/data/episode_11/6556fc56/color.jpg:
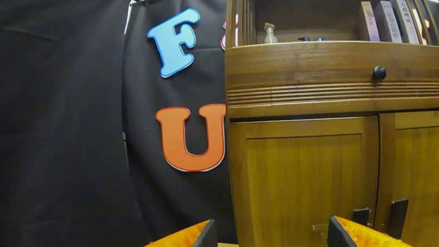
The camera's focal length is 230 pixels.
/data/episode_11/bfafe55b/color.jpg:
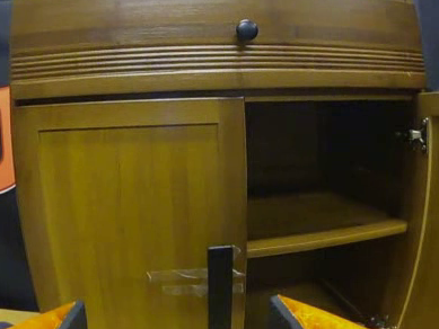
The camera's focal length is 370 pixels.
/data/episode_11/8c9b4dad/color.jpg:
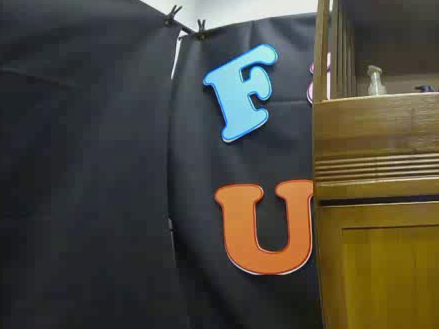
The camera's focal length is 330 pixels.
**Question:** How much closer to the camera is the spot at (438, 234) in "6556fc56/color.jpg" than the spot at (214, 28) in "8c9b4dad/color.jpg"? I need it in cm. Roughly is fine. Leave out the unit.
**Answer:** 89

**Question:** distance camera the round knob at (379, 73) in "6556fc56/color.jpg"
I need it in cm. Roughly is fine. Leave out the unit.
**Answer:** 29

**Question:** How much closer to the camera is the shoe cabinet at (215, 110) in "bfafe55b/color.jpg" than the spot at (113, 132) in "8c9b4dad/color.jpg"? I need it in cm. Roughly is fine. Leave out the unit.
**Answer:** 47

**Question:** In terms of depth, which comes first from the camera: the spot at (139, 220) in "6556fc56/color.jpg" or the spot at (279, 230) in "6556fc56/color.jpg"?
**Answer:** spot at (279, 230) in "6556fc56/color.jpg"

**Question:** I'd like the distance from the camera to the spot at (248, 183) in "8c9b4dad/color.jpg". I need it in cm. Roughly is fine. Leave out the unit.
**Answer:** 91

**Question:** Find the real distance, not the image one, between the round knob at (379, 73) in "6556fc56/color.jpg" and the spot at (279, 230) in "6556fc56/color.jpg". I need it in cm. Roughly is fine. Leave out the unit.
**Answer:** 37

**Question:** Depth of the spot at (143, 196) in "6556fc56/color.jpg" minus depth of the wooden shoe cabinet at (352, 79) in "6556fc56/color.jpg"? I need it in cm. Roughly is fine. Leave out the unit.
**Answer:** 61

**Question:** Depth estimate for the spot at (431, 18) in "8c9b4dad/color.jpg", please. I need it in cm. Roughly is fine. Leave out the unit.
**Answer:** 58

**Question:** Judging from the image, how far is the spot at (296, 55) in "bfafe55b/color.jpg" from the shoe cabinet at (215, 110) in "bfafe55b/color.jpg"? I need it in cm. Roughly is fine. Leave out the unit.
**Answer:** 12

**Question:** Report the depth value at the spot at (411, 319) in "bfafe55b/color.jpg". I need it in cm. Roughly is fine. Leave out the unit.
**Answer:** 44

